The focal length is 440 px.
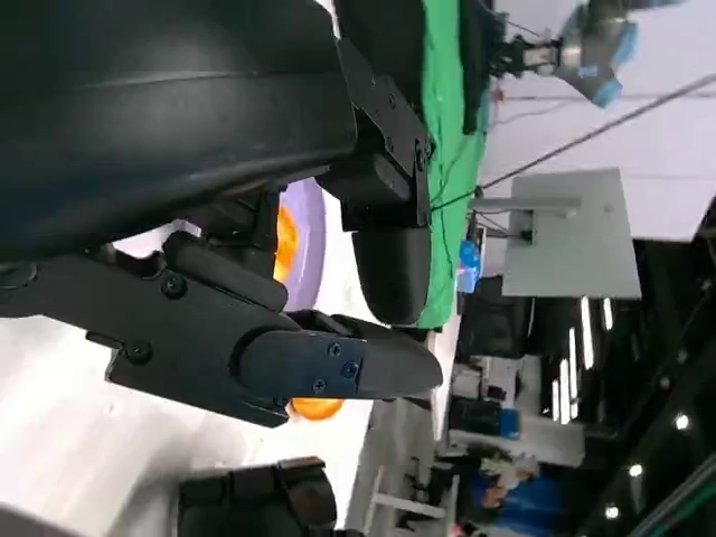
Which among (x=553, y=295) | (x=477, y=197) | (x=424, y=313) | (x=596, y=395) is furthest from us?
(x=596, y=395)

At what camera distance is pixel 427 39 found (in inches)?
21.49

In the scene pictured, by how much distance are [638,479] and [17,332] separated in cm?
421.6

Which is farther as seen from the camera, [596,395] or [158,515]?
[596,395]

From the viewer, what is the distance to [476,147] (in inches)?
45.10

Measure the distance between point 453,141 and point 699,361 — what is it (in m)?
3.056

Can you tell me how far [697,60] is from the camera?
1399 mm

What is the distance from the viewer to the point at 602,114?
1633 mm

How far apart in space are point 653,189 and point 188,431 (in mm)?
1991

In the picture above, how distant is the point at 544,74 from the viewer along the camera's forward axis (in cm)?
102.9

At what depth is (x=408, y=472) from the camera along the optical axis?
410.0 cm

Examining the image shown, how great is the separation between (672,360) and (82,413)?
3.886 meters

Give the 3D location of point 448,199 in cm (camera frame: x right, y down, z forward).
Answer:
(15.3, -12.8, 80.0)

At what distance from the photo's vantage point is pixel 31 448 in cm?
20.1

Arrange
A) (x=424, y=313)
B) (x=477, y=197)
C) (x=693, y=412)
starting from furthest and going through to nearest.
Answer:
(x=693, y=412)
(x=477, y=197)
(x=424, y=313)

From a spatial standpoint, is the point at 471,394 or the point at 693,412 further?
the point at 471,394

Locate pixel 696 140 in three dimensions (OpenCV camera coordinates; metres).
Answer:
(1.193, -0.468, 1.562)

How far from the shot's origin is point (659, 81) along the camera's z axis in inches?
58.26

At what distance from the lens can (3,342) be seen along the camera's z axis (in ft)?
0.616

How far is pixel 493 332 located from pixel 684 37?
129.1 cm

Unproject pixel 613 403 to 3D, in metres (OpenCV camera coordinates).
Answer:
(2.453, 1.313, 4.289)

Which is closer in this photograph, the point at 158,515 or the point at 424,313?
the point at 158,515

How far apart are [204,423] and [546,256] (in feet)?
3.683
